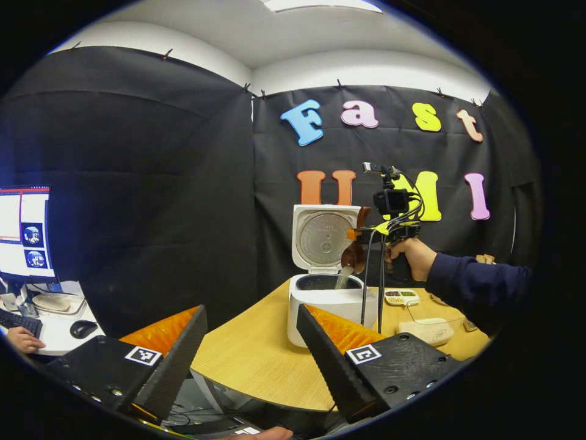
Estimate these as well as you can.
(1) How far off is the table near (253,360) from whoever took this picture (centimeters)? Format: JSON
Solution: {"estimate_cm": 33.1}
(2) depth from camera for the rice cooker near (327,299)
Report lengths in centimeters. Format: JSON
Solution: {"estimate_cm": 36.8}
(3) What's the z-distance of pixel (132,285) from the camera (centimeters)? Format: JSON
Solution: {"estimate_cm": 55.0}
